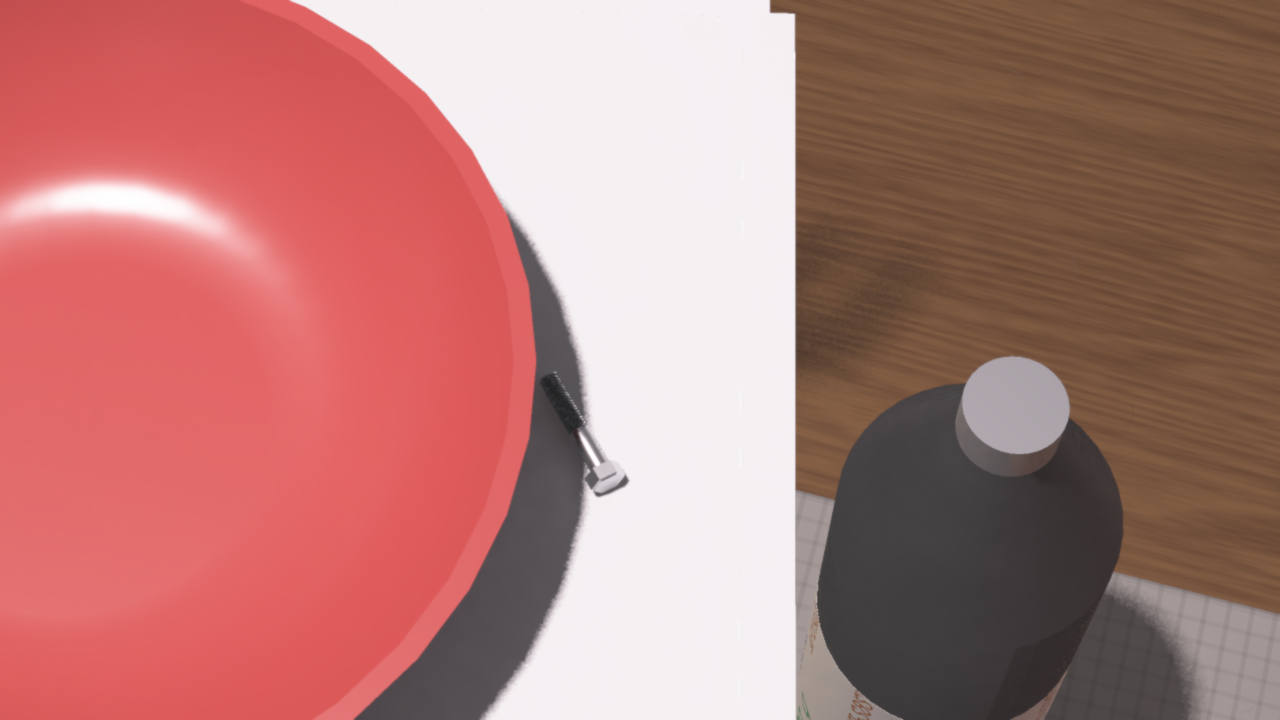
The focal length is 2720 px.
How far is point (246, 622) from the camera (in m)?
0.368
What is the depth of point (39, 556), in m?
0.373
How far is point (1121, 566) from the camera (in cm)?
204.4
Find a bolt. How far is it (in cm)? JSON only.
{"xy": [582, 436], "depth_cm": 38.3}
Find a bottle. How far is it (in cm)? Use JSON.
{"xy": [961, 555], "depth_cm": 79.1}
